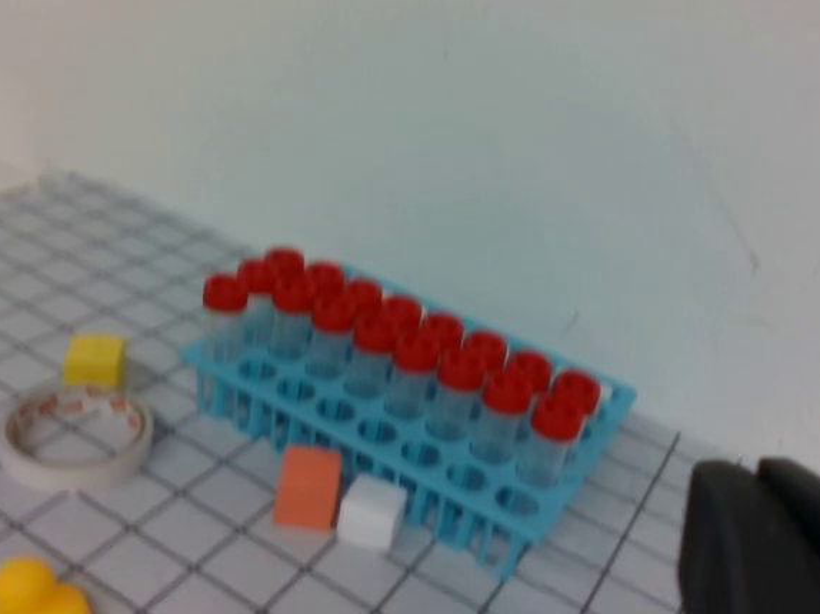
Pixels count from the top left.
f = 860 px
Measured lengthwise in real life, which is shorter, the cap near (225, 292) or the white block near (370, 517)?
the cap
can you tell me if the cap near (225, 292) is down or up from the orange block near (310, 471) in the picture?
up
is the orange block near (310, 471) less than 0.017 meters across
(Y/N)
N
Should the yellow cube near (95, 360) be slid right or left to be centred horizontally, assuming the camera doesn't move?
right
If the robot picked up the yellow cube near (95, 360), which horizontal direction would it need to carry it to reach the white block near (370, 517)?
right
Without touching the camera, which way should the cap near (225, 292) be moved sideways so that it's centred horizontally in the frame?
right
Check this for me: is the yellow cube near (95, 360) narrower than 0.06 meters? (Y/N)
Y
